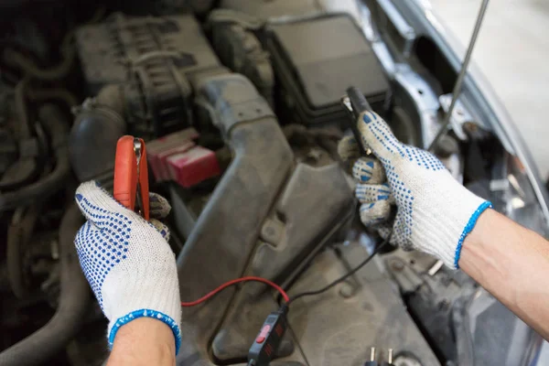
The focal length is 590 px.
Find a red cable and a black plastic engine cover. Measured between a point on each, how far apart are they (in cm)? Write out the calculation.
Red cable: at (234, 283), depth ≈ 69.6 cm
Black plastic engine cover: at (147, 67), depth ≈ 91.6 cm
Difference in the image plane ≈ 33.2 cm
Depth difference = 91.6 - 69.6 = 22.0 cm
Distance = sqrt(difference in the image plane^2 + depth difference^2) = sqrt(33.2^2 + 22.0^2) = 39.8 cm
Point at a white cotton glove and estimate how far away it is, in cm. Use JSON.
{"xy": [128, 260], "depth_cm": 56.8}
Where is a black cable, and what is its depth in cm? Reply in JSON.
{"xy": [344, 275], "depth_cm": 71.9}
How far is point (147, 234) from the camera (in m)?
0.584
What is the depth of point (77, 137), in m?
0.827
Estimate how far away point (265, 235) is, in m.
0.719
